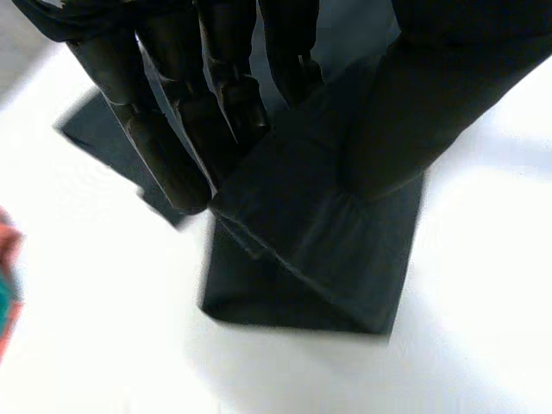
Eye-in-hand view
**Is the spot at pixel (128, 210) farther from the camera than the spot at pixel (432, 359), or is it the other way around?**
the spot at pixel (128, 210)

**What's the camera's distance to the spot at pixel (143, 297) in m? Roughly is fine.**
0.26 meters

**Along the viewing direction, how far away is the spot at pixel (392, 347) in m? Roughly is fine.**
0.19 meters

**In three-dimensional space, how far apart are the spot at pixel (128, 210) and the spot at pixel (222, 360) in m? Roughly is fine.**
0.16 meters

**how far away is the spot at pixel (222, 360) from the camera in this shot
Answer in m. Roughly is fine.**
0.22 meters

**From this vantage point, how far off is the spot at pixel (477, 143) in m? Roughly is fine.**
0.22 meters

